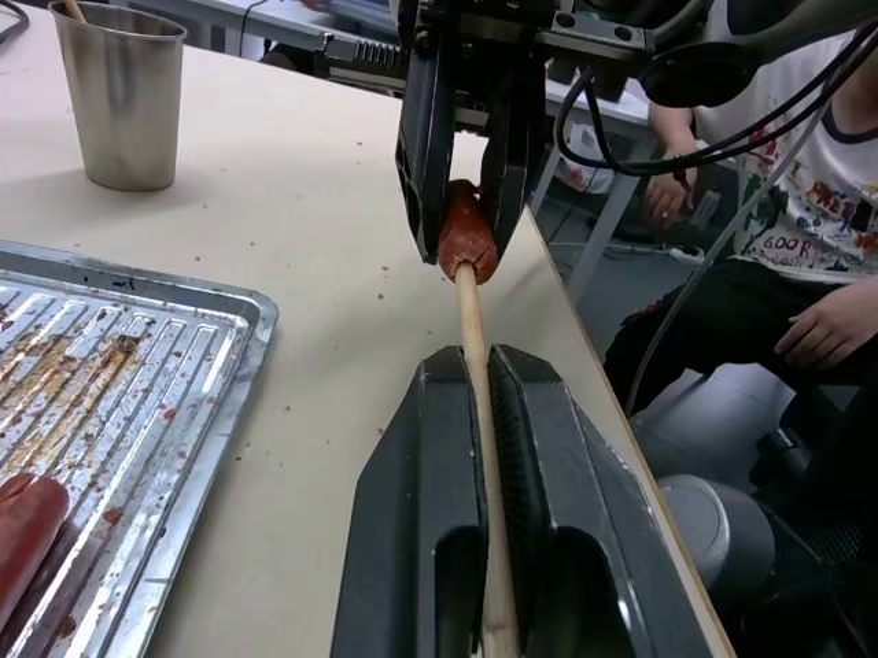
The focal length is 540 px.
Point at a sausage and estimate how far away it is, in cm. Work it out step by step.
Pixel: (464, 239)
Edge pixels: (442, 231), (490, 231)
Size in the image = 490 − 442 = 48 px
Physical size ≈ 1.3 cm
Depth = focal length × physical size ÷ size in the image = 540 × 1.3 ÷ 48 = 14.6 cm
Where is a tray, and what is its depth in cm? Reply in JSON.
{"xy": [129, 366], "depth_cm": 19.9}
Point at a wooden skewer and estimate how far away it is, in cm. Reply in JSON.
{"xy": [498, 609], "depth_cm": 6.7}
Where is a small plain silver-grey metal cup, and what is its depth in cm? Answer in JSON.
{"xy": [124, 58], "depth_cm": 27.2}
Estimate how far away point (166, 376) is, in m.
0.199
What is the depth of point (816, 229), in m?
1.130
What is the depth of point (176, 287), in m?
0.234
